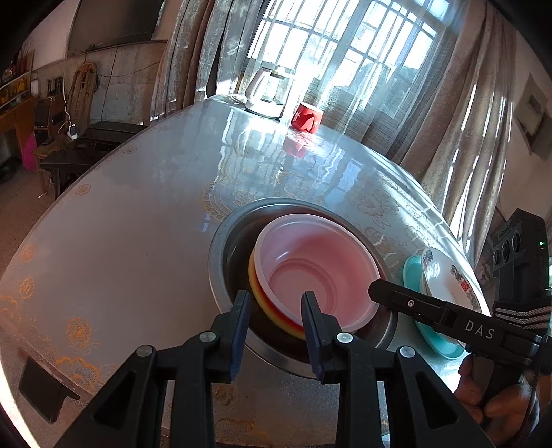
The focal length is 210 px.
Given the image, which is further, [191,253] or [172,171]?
[172,171]

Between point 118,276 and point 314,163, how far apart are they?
1.437 ft

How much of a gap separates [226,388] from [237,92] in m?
1.192

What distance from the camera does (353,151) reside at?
68.0 cm

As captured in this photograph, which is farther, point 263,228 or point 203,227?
point 203,227

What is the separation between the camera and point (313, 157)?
1.590 feet

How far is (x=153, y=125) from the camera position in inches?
14.37

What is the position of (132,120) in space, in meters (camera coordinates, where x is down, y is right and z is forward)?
(-0.848, -0.992, 1.063)

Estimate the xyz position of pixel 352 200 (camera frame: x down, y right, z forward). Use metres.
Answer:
(-0.080, 0.156, 0.398)

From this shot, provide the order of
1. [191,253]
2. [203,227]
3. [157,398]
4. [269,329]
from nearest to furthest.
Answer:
[157,398] < [269,329] < [191,253] < [203,227]

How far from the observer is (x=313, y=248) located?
0.215 metres

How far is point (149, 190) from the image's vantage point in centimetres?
23.9

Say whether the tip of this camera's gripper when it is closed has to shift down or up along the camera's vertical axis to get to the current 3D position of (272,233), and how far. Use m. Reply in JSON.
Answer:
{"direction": "up", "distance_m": 0.041}

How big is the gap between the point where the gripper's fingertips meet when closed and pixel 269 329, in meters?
0.024

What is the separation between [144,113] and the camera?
1.038 m

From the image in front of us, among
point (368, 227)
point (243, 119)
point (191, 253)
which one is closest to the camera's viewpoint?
point (191, 253)

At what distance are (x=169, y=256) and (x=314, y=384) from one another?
0.598 ft

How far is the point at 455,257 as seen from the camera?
45.1 cm

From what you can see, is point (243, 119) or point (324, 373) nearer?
point (324, 373)

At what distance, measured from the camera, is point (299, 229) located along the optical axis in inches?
7.88

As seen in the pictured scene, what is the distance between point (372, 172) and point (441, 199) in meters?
0.664

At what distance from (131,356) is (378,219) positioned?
0.433 meters

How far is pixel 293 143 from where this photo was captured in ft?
1.664

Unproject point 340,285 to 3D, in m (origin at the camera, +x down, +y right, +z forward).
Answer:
(0.045, 0.066, 0.202)

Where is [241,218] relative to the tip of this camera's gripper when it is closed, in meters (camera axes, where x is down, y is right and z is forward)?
(-0.053, -0.028, 0.048)

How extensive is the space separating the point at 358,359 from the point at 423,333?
0.776 ft

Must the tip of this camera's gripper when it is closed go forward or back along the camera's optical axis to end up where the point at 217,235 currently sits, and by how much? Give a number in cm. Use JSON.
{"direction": "forward", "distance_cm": 3.0}
